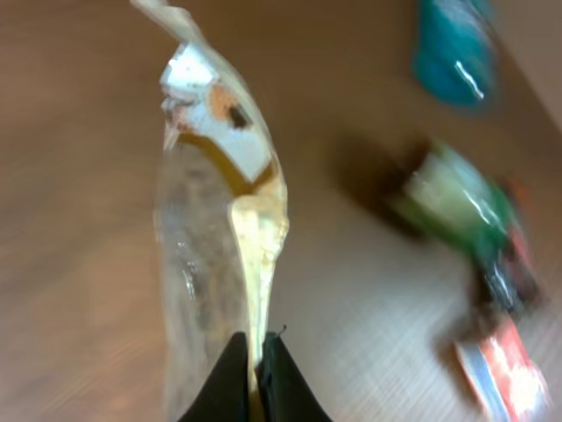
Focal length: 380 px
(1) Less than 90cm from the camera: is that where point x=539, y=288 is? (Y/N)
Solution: Y.
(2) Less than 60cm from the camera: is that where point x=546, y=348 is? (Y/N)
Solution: Y.
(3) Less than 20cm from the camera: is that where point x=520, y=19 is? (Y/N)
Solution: N.
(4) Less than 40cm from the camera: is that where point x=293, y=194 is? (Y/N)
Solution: Y.
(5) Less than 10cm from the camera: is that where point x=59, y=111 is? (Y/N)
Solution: N.
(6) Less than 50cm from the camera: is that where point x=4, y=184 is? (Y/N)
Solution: Y.
